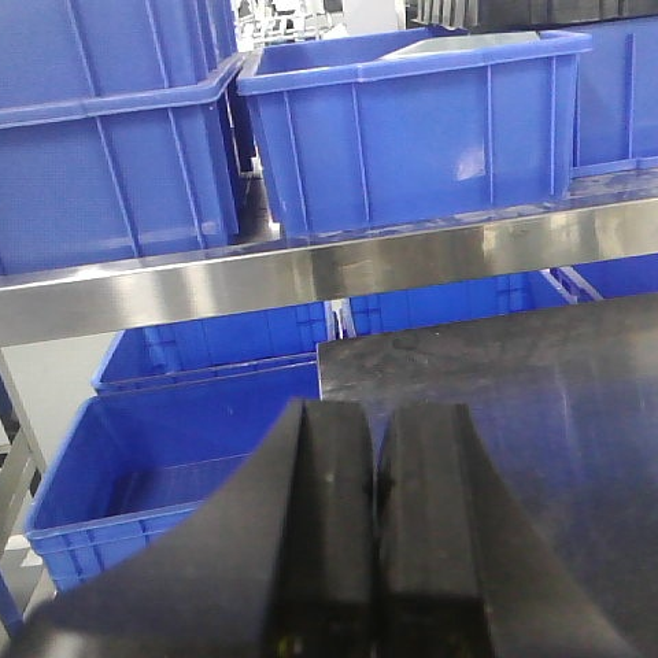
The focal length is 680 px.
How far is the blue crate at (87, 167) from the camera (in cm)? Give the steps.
Physical span ≈ 15.8 cm
Edges: (78, 99), (100, 261)
Span in pixels = sqrt((100 - 78)^2 + (261 - 99)^2) = 163 px
Depth = focal length * physical span / span in pixels = 680 * 15.8 / 163 = 65.9 cm
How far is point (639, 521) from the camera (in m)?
0.42
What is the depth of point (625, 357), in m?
0.59
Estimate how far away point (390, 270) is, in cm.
66.3
